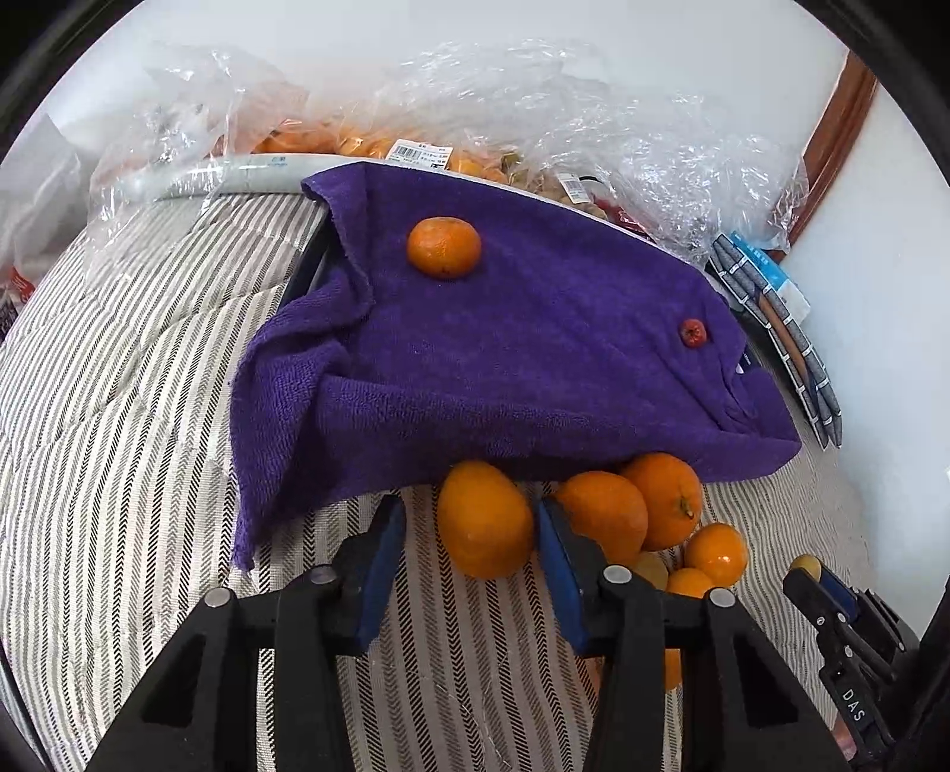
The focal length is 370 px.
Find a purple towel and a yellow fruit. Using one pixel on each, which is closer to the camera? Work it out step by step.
Purple towel: at (549, 363), depth ≈ 18.7 cm
Yellow fruit: at (483, 515), depth ≈ 10.5 cm
Comparison: 10.5 < 18.7
Closer: yellow fruit
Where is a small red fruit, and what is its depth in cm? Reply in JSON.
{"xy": [694, 336], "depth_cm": 24.2}
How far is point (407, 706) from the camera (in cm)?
8.8
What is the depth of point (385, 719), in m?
0.08
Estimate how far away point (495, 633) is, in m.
0.11
